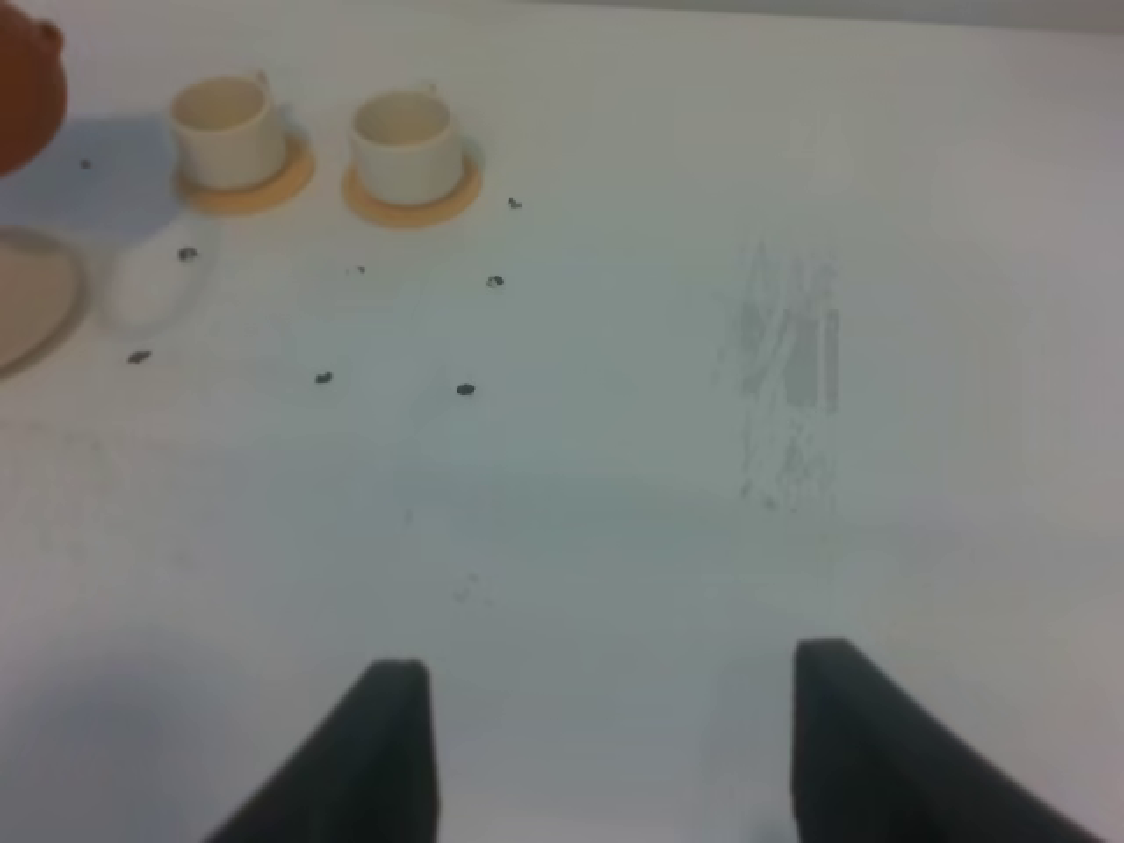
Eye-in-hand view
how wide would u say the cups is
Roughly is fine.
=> 5 cm
